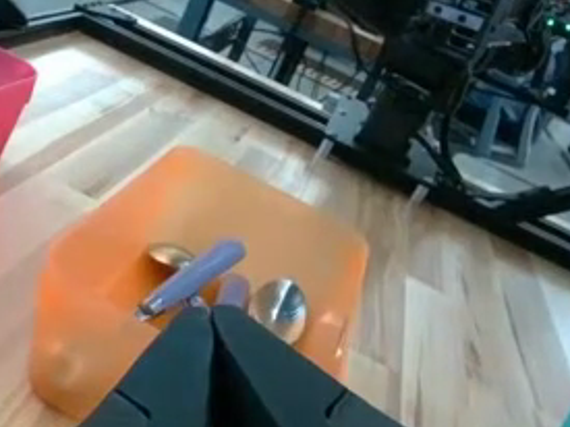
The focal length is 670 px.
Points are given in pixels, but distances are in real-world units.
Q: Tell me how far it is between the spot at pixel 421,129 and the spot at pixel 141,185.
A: I'd say 442 millimetres.
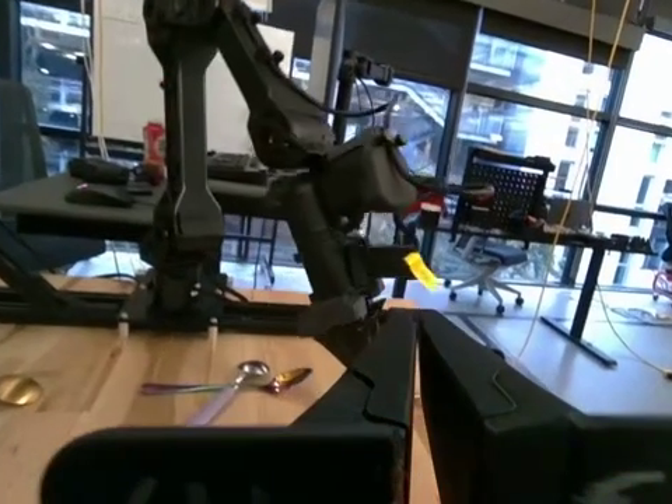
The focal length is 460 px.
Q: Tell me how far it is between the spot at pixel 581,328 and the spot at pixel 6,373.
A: I'd say 3353 millimetres.
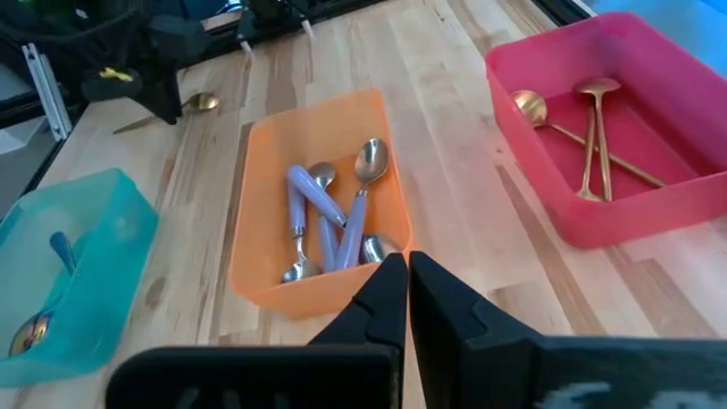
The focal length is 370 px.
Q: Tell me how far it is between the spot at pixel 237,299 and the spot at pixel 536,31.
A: I'd say 440 millimetres.
